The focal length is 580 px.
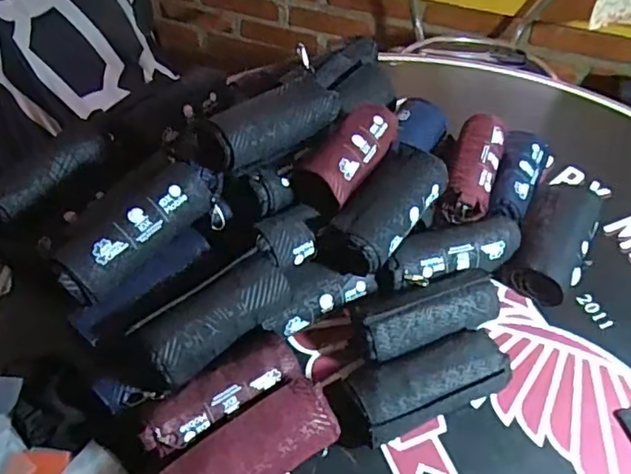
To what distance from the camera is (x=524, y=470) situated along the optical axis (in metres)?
0.523

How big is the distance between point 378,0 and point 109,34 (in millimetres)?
635

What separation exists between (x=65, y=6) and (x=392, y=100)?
946mm

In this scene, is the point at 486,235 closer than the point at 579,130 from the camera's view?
Yes

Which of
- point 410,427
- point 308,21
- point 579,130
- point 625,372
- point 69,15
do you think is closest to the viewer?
point 410,427

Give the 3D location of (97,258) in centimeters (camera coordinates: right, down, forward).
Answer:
(-18.9, 1.9, 49.8)

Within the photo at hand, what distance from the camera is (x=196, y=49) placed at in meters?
1.646

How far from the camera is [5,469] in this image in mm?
510

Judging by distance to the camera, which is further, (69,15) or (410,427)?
(69,15)

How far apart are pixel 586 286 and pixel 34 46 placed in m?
1.208

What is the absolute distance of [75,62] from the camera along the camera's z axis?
4.200ft

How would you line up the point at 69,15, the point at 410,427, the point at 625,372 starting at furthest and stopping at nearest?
the point at 69,15, the point at 625,372, the point at 410,427

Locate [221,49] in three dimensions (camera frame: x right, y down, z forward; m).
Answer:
(-0.267, -0.528, 1.624)

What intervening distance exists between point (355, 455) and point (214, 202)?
0.897 ft

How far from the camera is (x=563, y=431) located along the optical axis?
1.782 feet

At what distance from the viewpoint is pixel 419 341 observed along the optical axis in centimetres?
55.8

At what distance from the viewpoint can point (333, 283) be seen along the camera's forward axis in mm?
589

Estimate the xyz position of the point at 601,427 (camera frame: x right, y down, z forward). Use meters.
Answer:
(0.273, 0.182, 0.549)

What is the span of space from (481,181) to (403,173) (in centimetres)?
9.9

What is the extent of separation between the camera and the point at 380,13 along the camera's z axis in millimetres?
1395

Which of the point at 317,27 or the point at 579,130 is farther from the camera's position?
the point at 317,27

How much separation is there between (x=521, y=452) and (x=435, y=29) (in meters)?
0.993

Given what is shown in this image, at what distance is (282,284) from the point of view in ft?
1.742
